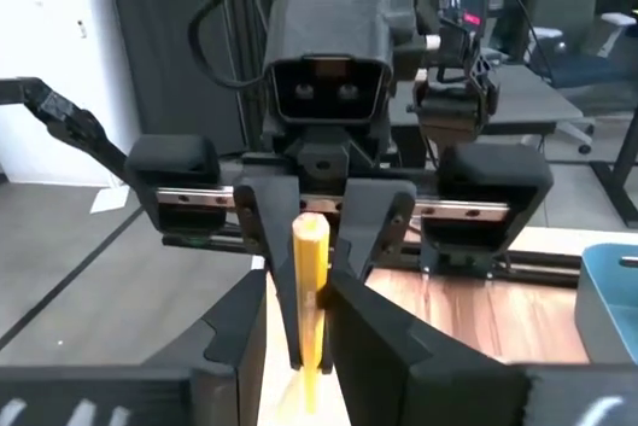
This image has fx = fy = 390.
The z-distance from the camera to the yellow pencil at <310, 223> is 0.09 m.
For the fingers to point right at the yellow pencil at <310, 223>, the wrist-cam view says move up.
